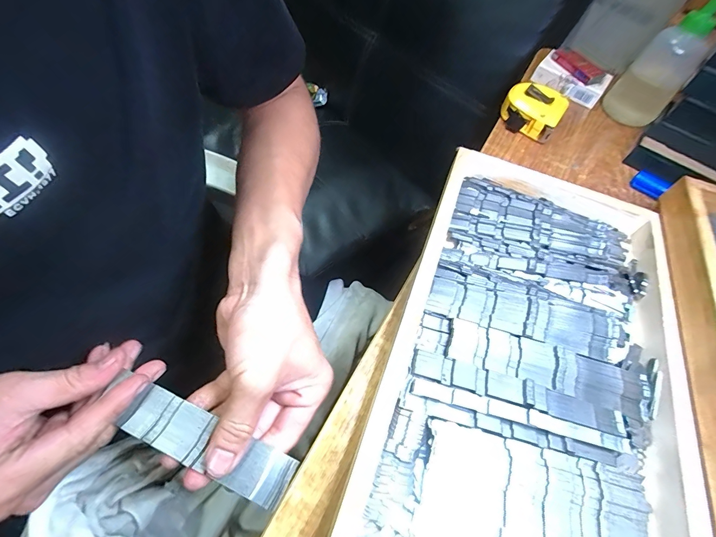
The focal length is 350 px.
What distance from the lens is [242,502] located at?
1.217 feet

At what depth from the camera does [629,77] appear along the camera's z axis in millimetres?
439

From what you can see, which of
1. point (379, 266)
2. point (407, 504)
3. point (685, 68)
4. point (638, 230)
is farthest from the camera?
point (379, 266)

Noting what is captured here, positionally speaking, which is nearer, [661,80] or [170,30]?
[170,30]

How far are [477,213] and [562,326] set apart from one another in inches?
4.87

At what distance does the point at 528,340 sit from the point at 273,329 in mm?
181

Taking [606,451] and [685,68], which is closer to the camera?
[606,451]

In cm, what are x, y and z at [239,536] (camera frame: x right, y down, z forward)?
(-11.9, 26.9, 34.8)

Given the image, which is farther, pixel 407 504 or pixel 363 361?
pixel 363 361

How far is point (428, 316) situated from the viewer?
260 millimetres

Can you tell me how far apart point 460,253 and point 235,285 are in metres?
0.183

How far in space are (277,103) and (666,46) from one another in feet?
1.451

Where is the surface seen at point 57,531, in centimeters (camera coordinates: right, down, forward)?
(-22.1, 19.3, 25.5)

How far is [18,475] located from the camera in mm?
188

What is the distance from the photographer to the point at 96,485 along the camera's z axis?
0.972 ft

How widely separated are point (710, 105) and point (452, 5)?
61.3cm

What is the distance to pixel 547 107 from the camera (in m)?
0.394

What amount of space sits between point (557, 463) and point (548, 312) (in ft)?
0.340

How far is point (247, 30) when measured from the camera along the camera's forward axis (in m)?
0.259

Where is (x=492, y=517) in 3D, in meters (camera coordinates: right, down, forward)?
(0.077, 0.143, 0.199)

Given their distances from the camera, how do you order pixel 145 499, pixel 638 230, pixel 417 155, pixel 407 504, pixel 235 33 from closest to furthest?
1. pixel 407 504
2. pixel 235 33
3. pixel 145 499
4. pixel 638 230
5. pixel 417 155

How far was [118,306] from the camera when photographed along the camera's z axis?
0.284 meters

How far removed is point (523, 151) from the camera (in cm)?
40.3
